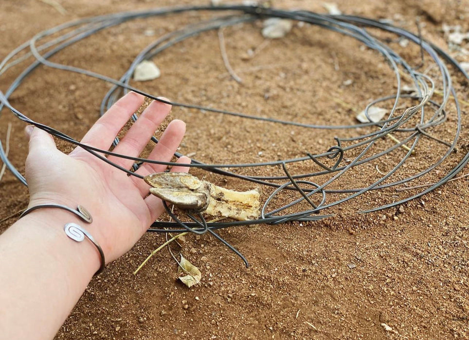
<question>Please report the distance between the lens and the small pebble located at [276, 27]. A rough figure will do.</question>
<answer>1.5 m</answer>
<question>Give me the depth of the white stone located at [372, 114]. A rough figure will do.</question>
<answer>1.2 m</answer>
